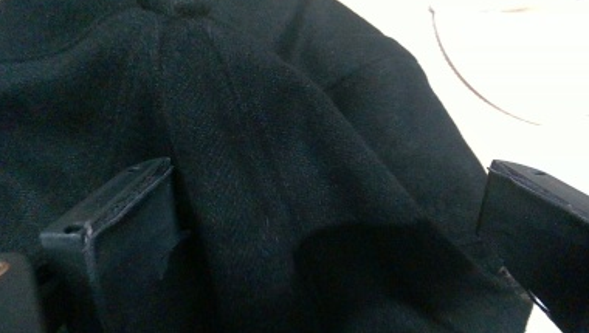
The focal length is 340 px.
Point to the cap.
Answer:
(264, 132)

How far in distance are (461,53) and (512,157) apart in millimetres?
71

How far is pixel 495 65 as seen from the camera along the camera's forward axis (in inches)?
8.10

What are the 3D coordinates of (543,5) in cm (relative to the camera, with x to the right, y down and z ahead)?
(16.5, -10.7, 21.8)

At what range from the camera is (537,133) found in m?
0.195

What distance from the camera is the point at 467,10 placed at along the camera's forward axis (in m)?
0.215

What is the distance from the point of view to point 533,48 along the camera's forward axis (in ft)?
0.688

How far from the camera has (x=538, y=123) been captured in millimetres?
197

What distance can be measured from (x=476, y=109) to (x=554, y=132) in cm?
4.6

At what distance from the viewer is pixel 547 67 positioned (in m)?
0.207

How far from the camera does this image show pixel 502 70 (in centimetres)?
20.5

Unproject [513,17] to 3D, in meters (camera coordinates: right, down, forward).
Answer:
(0.143, -0.097, 0.215)

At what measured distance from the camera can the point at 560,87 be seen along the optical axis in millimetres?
203

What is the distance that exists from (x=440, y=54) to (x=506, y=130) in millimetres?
60

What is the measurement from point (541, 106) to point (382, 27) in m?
0.108
